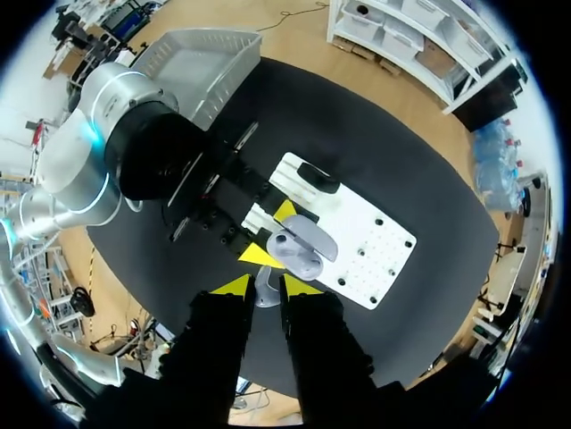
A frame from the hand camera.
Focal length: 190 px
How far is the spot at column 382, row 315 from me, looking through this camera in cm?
approx. 28.6 cm
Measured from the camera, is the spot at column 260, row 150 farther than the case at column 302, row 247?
yep
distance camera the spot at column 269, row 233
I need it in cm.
approx. 28.9 cm
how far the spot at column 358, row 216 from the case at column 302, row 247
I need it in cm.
approx. 19.7 cm
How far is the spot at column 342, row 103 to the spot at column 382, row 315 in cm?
approx. 42.7 cm
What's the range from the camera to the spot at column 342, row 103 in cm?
approx. 31.0 cm
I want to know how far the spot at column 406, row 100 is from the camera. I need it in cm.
approx. 98.1 cm
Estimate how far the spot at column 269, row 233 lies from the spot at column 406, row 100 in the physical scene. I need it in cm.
approx. 148.6 cm
